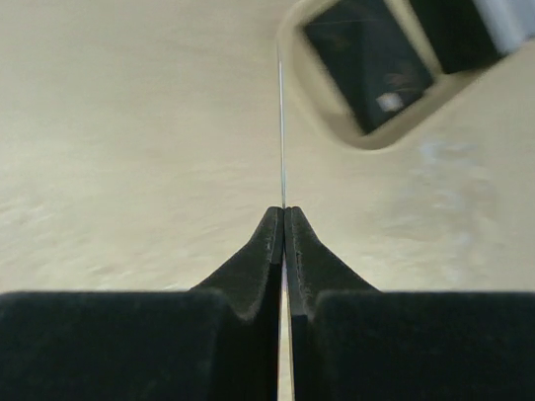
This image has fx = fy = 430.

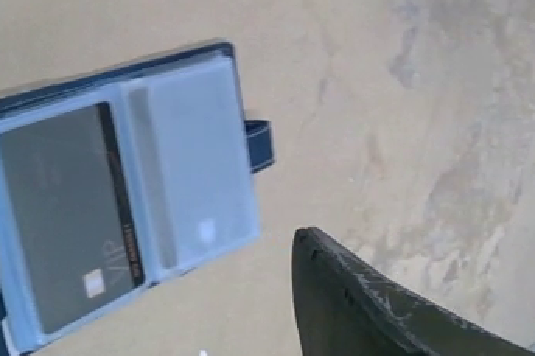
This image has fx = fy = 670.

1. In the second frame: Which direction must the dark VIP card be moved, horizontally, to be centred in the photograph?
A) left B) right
B
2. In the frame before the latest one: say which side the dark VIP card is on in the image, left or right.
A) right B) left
A
